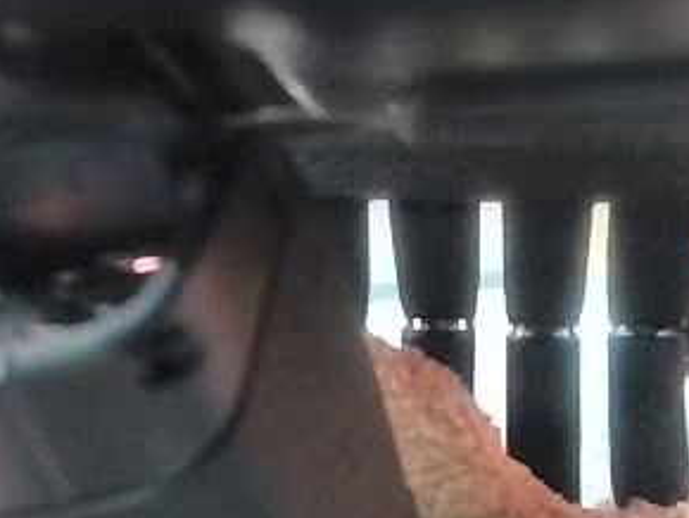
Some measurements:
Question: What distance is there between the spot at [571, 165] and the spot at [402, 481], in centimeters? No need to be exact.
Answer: 4cm.

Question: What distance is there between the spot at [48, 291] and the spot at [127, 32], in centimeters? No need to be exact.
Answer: 2cm.

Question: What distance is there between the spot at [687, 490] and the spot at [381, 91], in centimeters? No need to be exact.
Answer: 10cm.

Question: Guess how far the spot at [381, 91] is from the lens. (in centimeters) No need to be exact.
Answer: 6cm.

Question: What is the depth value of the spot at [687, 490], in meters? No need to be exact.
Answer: 0.11m.

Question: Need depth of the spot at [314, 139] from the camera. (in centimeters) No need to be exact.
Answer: 6cm.

